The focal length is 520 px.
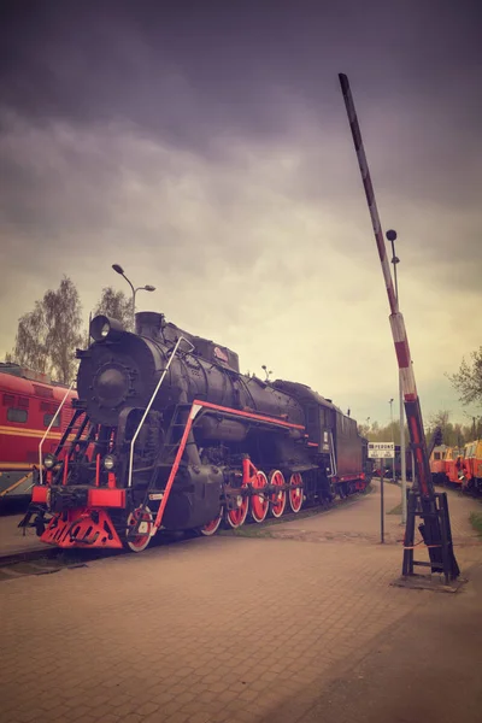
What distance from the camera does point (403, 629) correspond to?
5059mm

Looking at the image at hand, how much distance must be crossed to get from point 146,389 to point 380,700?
6.98 meters

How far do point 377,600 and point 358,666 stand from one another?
2112 mm

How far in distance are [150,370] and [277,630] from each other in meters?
5.68

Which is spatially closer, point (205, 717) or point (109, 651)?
point (205, 717)

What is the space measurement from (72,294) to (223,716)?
35027 millimetres

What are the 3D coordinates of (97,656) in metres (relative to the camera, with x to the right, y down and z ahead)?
(-1.21, 2.47, 4.40)

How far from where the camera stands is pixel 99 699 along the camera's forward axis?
361 cm

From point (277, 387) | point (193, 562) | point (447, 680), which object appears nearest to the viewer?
point (447, 680)

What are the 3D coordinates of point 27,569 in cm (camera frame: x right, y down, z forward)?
(-327, 318, 802)

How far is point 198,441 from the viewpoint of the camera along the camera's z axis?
462 inches

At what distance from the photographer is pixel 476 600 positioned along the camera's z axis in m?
6.15

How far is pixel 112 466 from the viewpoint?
28.3 feet

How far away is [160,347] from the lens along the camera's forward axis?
10352mm

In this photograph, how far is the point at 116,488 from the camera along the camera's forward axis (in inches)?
331

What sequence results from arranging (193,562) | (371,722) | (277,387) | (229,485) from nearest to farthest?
(371,722) → (193,562) → (229,485) → (277,387)

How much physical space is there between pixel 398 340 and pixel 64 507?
5.77 metres

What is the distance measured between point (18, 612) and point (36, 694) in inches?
85.9

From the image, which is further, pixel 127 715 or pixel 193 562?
pixel 193 562

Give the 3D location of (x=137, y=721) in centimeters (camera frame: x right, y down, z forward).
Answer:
(-65, 228, 333)

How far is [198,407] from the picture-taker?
10.1 meters

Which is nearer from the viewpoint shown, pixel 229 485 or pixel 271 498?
pixel 229 485

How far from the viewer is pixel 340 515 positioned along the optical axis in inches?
647
